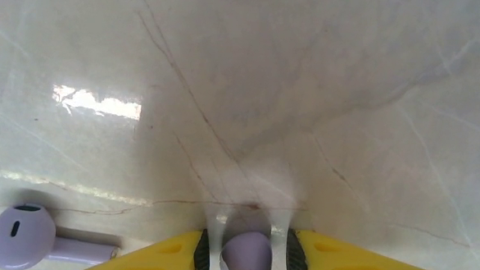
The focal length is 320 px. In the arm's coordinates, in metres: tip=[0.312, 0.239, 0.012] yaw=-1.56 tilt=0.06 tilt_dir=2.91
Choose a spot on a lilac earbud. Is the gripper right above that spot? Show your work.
Lilac earbud: at (247, 254)
Going straight down, the gripper lands at: (247, 247)
Error right in the image ≈ 0.000 m
Error up in the image ≈ 0.004 m
Image right, in the arm's axes = (cos(yaw), sin(yaw)) = (cos(-1.56), sin(-1.56)) = (0.011, -1.000)
Image up, in the arm's axes = (-sin(yaw), cos(yaw)) = (1.000, 0.011)
Move = error right × image right + error up × image up = 0.000 × (0.011, -1.000) + 0.004 × (1.000, 0.011) = (0.004, 0.000) m
Target = tip + move = (0.312, 0.239) + (0.004, 0.000) = (0.316, 0.239) m
Distance to move = √(0.004² + 0.000²) = 0.004 m
Lined up (within 0.02 m)? 0.004 < 0.02, so yes
